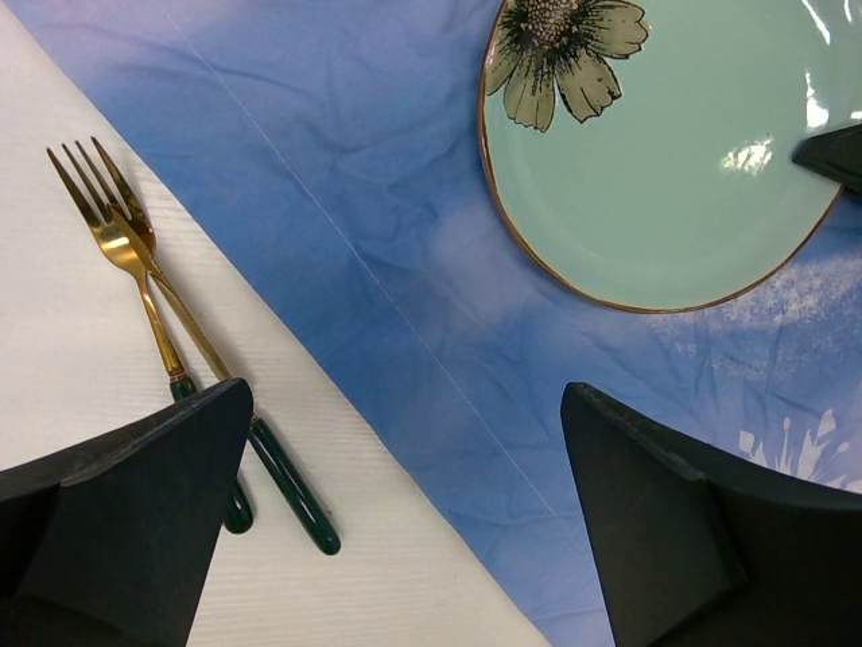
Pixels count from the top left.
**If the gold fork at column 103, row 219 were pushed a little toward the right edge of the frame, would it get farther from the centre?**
no

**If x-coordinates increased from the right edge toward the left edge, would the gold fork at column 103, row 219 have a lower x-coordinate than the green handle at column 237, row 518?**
no

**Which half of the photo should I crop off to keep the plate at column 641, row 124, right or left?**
left

